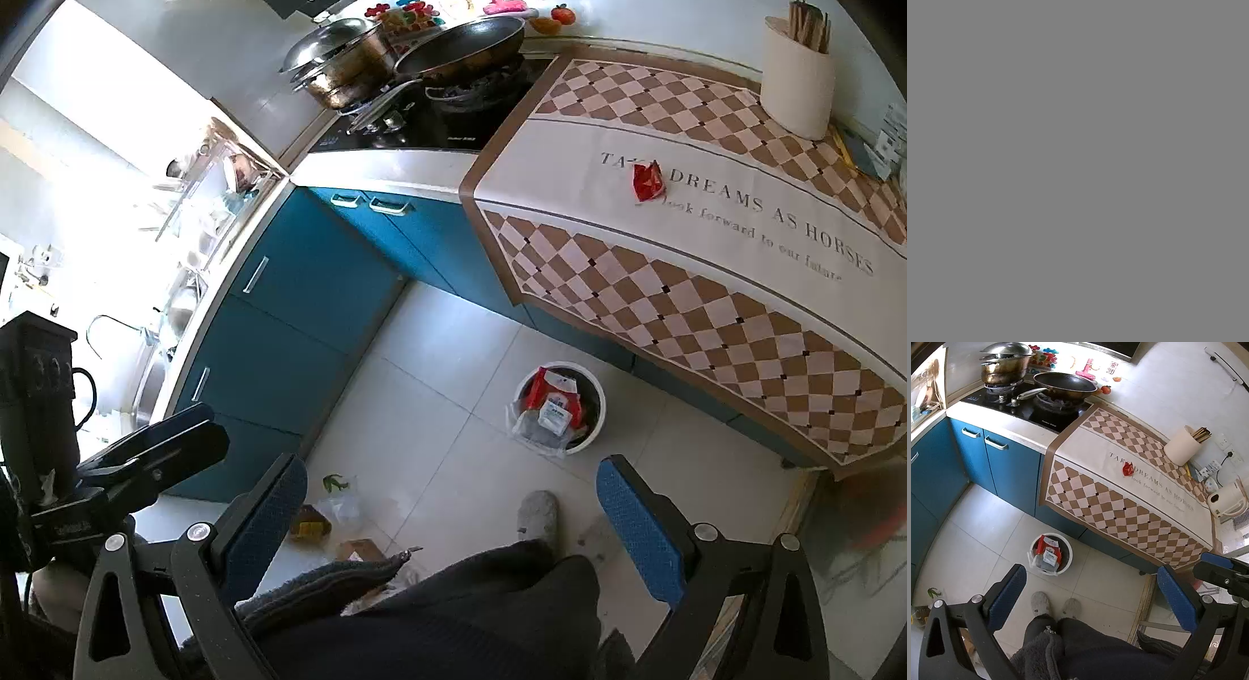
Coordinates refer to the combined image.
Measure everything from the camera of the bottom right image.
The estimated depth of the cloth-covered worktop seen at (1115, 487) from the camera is 0.530 metres.
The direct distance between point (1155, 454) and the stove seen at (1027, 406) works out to 0.669 metres.
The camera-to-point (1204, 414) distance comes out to 0.534 metres.
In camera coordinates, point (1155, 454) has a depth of 0.706 metres.
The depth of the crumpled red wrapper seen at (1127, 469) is 0.566 metres.
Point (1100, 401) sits 0.766 metres from the camera.
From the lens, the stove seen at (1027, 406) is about 0.597 metres away.
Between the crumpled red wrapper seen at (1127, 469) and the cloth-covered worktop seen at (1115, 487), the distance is 0.103 metres.
